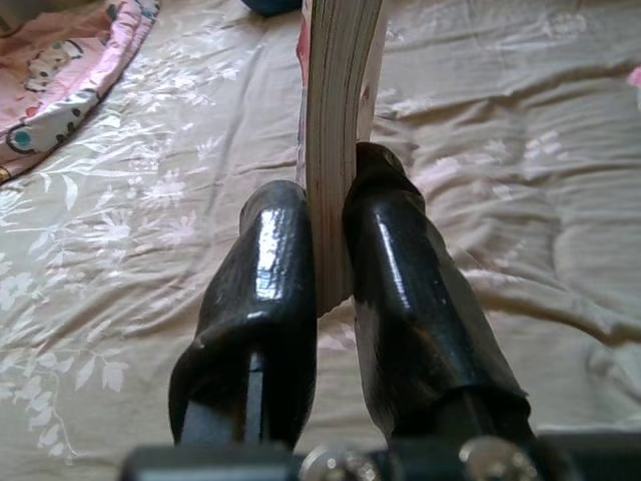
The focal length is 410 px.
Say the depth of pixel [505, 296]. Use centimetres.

Around 39.0 cm.

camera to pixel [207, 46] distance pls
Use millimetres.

It's roughly 936 mm from the lens.

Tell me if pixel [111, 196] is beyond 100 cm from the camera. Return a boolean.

false

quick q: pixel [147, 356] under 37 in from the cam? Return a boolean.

true

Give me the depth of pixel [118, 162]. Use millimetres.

734 mm.

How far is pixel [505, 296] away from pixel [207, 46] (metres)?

roughly 0.869 m

